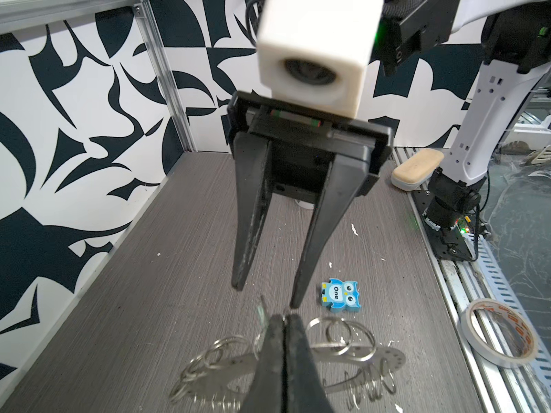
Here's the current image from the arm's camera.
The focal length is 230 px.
### Find out if the spot at pixel 397,329 is farther than 18 cm from the camera
Write 1 for yes and 0 for no.
1

### What's the camera's distance to the spot at pixel 520,124? Round it. Use a full sentence.
The spot at pixel 520,124 has a depth from the camera of 70 cm.

### How far does the spot at pixel 20,182 lie from the point of view of this shot? Round it. Use a full sentence.
From the viewpoint of this photo, the spot at pixel 20,182 is 41 cm away.

### Tell me how far into the scene the spot at pixel 295,378 sits, measured from the camera. Round it. Use a full sentence.
Seen from the camera, the spot at pixel 295,378 lies at a depth of 6 cm.

### Tell me the distance from the viewpoint to the spot at pixel 85,259. Round it. Use a full sentence.
In this image, the depth of the spot at pixel 85,259 is roughly 53 cm.

